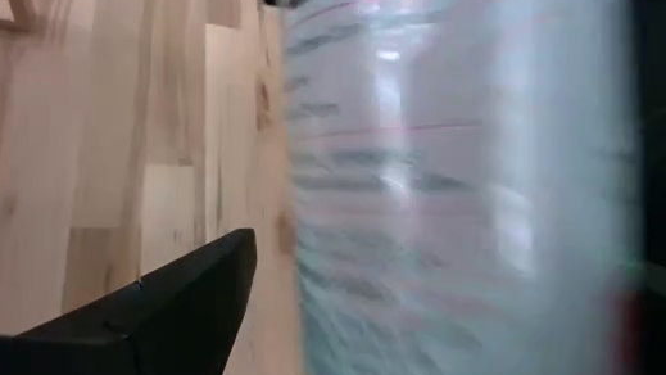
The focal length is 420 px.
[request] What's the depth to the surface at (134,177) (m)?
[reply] about 0.319 meters
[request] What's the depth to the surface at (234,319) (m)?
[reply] about 0.096 meters
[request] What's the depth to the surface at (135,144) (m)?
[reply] about 0.328 meters
